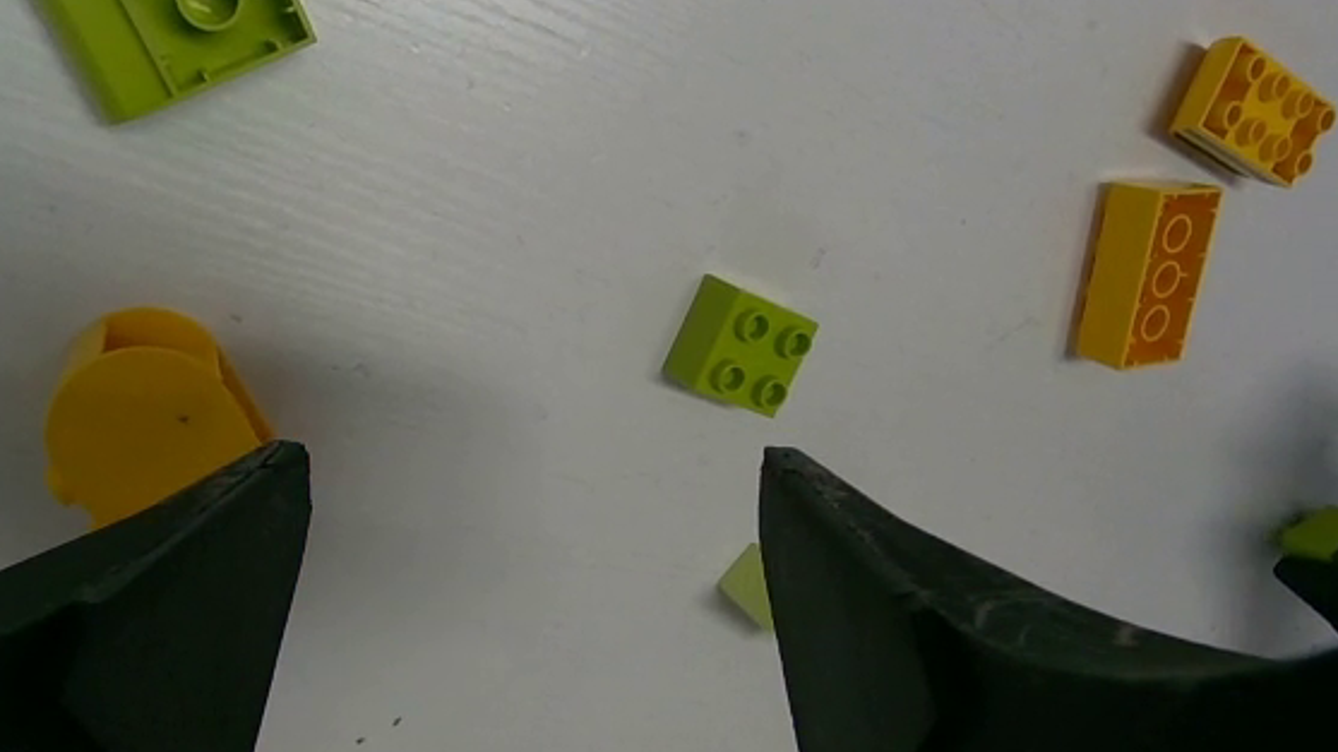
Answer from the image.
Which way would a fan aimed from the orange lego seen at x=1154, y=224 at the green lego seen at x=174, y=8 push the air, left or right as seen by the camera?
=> left
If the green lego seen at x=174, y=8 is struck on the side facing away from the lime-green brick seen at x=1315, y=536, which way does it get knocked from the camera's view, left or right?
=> right
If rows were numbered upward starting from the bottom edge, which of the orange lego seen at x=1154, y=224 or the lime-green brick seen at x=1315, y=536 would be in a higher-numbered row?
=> the orange lego
